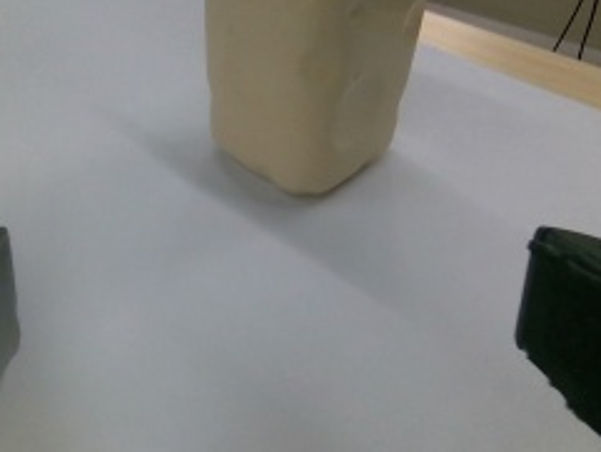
> Under 0.1 m from the camera, the cup seen at (315, 51)? (Y/N)
N.
> Need depth of the surface at (332, 368) from the camera.
0.212 m.
> What's the range from the camera to the surface at (475, 340)?
0.227 m.
> Which sits in front relative to the camera, the surface at (68, 393) or the surface at (290, 63)?
The surface at (68, 393).
> Between the surface at (332, 368) and the surface at (290, 63), how far is it?
0.122 m.
> I'm wondering how far the cup seen at (315, 51) is from the surface at (475, 340).
0.131 m.
> How far away from the viewer does the surface at (407, 395) sit?
0.207 m.
